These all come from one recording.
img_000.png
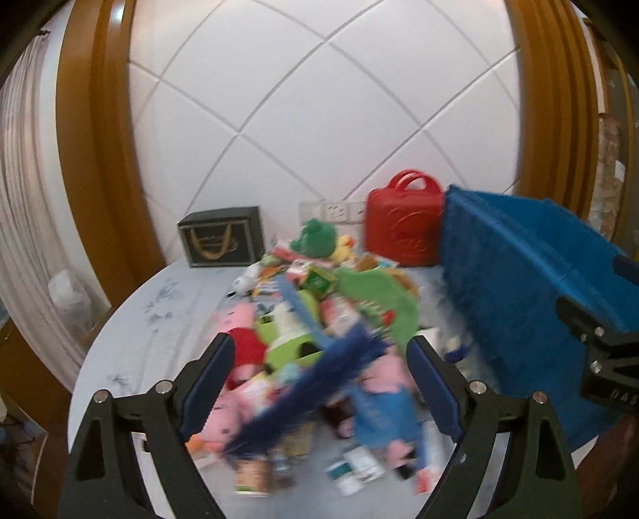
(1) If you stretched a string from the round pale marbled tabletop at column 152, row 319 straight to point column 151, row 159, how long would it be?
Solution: 59.6 centimeters
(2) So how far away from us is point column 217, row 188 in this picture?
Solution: 77.8 centimeters
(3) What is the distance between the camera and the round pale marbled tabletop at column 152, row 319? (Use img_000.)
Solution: 58.7 centimeters
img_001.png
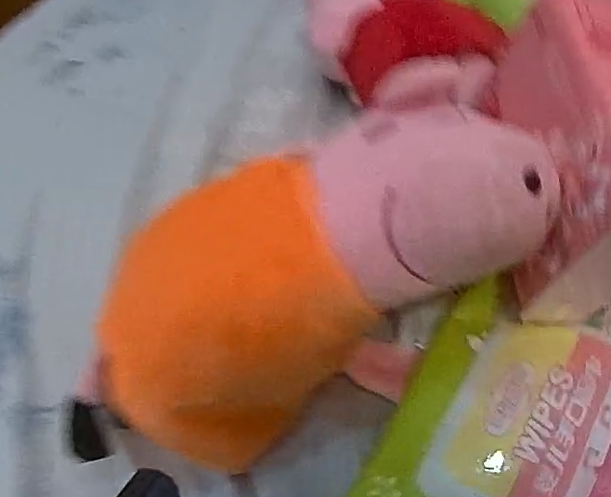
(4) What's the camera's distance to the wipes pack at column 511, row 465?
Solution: 18.6 centimeters
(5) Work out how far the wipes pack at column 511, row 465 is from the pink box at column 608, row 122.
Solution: 12.6 centimeters
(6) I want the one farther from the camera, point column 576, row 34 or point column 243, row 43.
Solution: Point column 243, row 43
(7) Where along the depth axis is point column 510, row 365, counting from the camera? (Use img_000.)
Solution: 29.1 centimeters
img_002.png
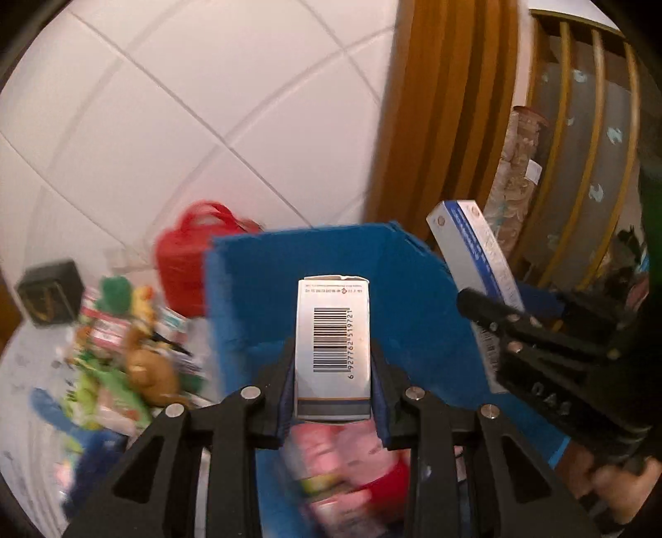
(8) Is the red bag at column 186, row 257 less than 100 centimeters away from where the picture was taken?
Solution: Yes
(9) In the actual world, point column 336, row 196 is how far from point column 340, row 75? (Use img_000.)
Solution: 41.1 centimeters
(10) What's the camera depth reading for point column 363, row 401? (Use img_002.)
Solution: 9.3 centimeters
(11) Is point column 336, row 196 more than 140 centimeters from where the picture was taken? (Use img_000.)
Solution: No
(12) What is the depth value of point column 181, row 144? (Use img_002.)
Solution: 50.4 centimeters
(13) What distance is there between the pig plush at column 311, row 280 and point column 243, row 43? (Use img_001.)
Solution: 37.8 centimeters
